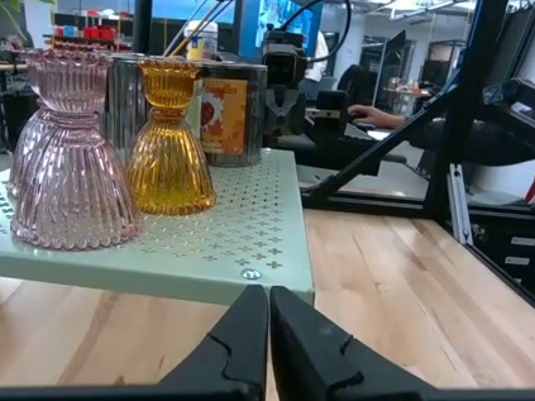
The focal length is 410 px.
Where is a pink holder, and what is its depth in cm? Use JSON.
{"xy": [73, 160], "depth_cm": 20.5}
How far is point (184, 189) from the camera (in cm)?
25.5
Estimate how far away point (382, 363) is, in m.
0.066
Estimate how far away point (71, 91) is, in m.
0.202
